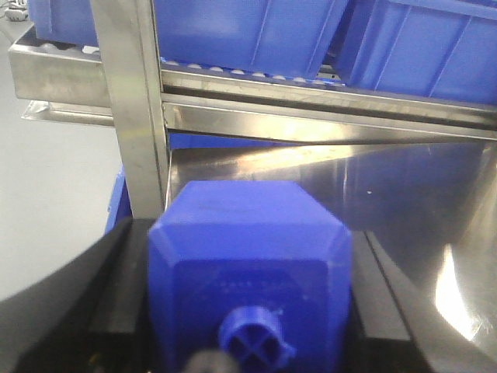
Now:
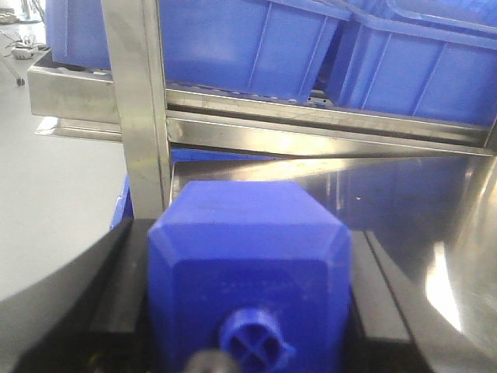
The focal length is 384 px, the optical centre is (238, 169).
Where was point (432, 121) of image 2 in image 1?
[449, 103]
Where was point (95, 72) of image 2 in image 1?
[83, 50]
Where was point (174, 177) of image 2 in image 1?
[172, 167]
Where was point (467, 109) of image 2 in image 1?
[488, 89]
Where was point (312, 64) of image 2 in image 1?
[322, 39]
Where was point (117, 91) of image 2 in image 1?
[107, 72]
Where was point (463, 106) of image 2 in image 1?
[483, 87]
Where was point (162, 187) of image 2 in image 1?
[160, 176]
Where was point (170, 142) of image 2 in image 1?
[167, 128]
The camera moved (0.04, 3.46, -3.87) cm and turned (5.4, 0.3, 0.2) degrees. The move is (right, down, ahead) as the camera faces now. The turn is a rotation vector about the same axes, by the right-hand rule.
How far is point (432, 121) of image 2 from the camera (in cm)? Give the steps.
Match in image 1: (449, 103)
Lens distortion: small
Corrected for the turn = (449, 103) rotated by (-5.4, -0.3, -0.2) degrees = (444, 139)
Disparity in y = 139 - 121 = 18 px
Pixels from centre = 139 - 169 = -30 px
Depth = (focal length * move down - pixels from centre * move ahead) / disparity = (384 * 3.46 - (-30) * (-3.87)) / 18 = (1328.64 - 116.1) / 18 = 1212.54 / 18 = 67.4 cm
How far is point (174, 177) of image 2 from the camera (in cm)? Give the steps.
Match in image 1: (172, 167)
Lens distortion: small
Corrected for the turn = (172, 167) rotated by (-5.4, -0.3, -0.2) degrees = (170, 204)
Disparity in y = 204 - 177 = 27 px
Pixels from centre = 204 - 169 = 35 px
Depth = (focal length * move down - pixels from centre * move ahead) / disparity = (384 * 3.46 - 35 * (-3.87)) / 27 = (1328.64 - (-135.45)) / 27 = 1464.09 / 27 = 54.2 cm
